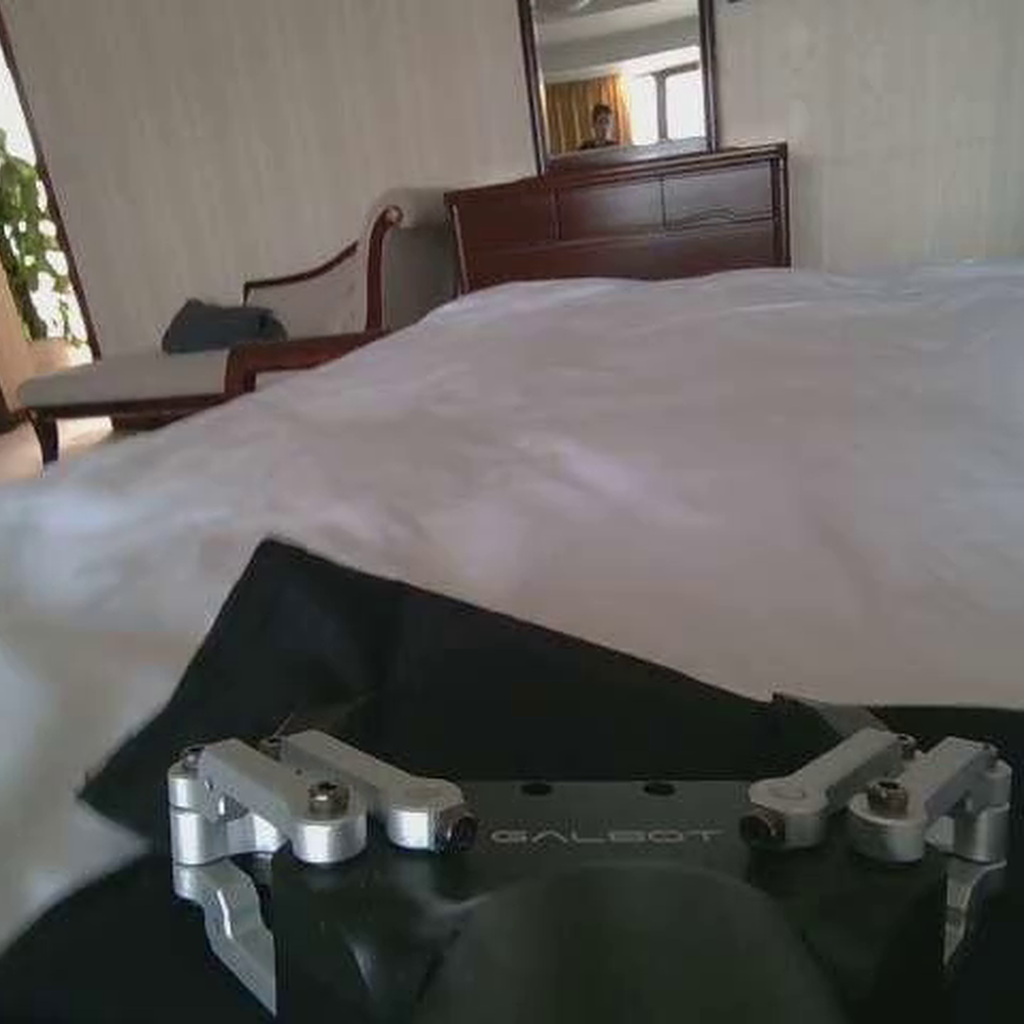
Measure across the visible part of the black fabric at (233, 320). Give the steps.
Real span: about 45.0 cm
Edge pixels: (167, 329), (273, 316)
Apparent span = sqrt((273 - 167)^2 + (329 - 316)^2) = 107 px
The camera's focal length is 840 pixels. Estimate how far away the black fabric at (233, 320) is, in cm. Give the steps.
Distance from the camera = focal length * real span / apparent span = 840 * 45.0 / 107 = 353.3 cm
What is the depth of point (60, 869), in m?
0.200
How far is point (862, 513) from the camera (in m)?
0.353
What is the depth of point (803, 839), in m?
0.120
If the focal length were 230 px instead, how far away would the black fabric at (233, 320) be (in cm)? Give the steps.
Distance from the camera = focal length * real span / apparent span = 230 * 45.0 / 107 = 96.7 cm
